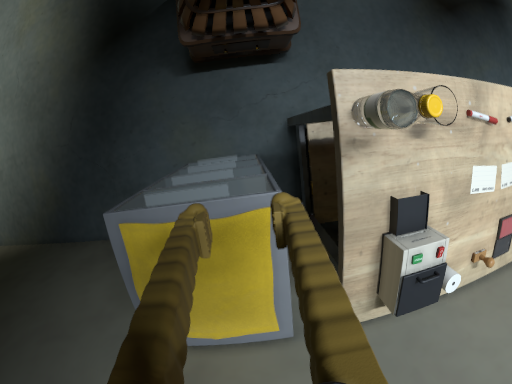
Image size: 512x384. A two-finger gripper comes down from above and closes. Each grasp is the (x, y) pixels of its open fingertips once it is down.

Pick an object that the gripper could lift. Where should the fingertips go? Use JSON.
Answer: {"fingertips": [[484, 268], [488, 251]]}

